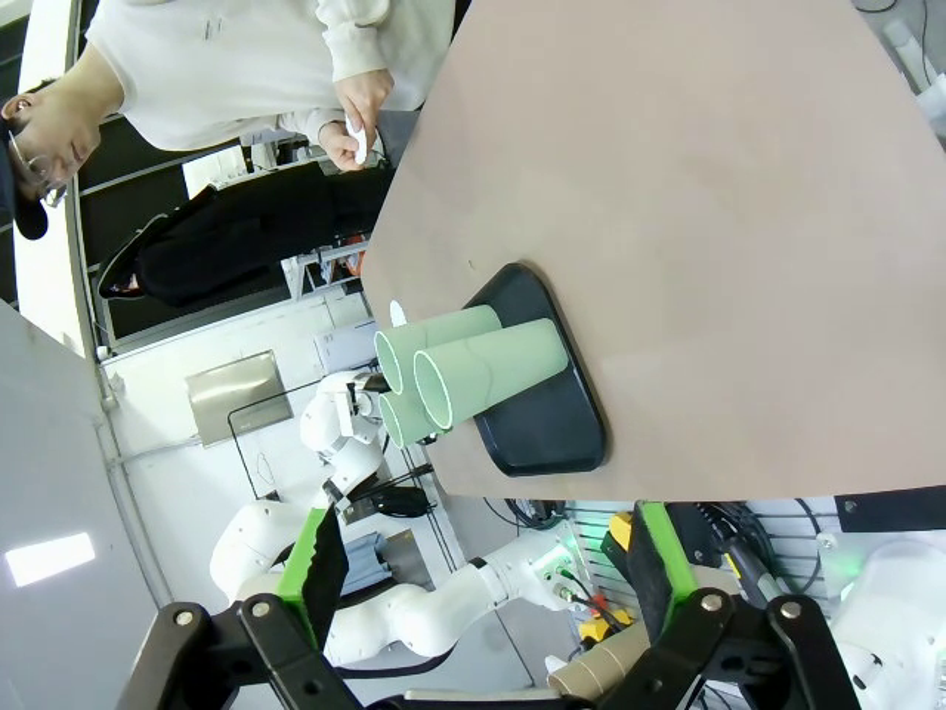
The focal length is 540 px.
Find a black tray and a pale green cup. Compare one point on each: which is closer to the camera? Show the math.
Black tray: pixel (547, 429), depth ≈ 69.8 cm
Pale green cup: pixel (467, 376), depth ≈ 53.4 cm
Compare the depths: 53.4 < 69.8
Answer: pale green cup
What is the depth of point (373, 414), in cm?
93.3
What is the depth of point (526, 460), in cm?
78.4
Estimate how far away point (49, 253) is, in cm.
324.7
